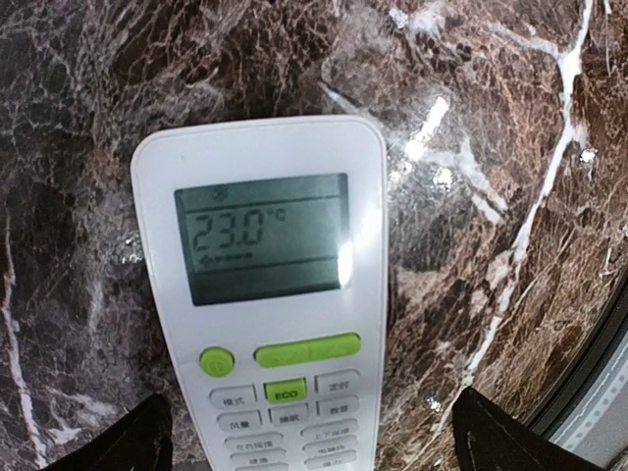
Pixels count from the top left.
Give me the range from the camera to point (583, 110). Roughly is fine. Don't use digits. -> Four inches
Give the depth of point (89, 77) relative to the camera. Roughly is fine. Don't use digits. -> Three inches
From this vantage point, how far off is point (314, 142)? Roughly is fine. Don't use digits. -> Three inches
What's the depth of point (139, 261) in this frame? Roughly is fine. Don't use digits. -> Three inches
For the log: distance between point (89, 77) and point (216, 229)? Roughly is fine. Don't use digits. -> Two inches
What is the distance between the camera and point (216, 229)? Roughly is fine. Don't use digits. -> Three inches
